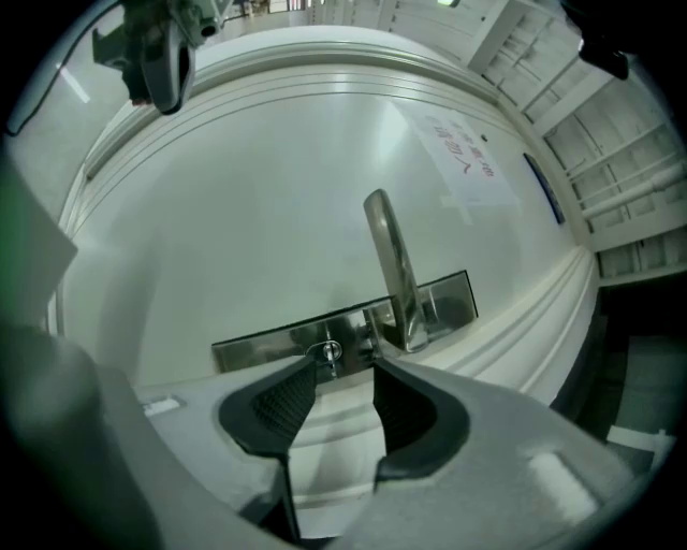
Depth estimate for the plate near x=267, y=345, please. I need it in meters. Approx. 0.151 meters
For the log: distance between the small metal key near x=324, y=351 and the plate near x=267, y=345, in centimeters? Approx. 5.9 centimeters
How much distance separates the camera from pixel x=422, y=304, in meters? Approx. 0.174 meters
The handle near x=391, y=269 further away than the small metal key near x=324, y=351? No
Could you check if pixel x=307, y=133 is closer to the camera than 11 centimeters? No
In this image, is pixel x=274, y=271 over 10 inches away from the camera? No
